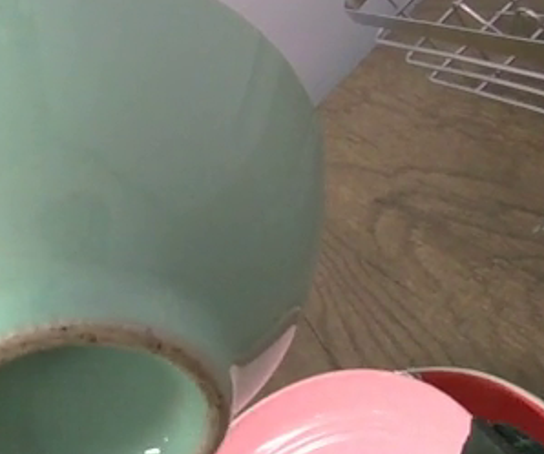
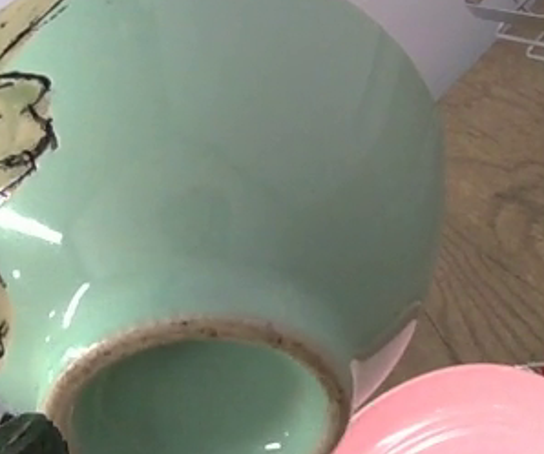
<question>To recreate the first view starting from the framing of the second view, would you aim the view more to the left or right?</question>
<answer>right</answer>
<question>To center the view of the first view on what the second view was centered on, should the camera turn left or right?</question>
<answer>left</answer>
